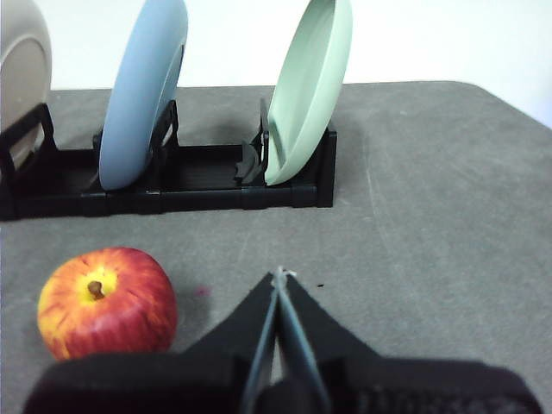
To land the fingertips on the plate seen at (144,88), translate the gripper 103 mm to the left, 49 mm up and 190 mm forward.
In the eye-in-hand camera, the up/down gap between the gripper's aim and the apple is 48 mm down.
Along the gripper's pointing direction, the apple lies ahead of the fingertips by 58 mm.
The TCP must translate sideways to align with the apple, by 91 mm to the left.
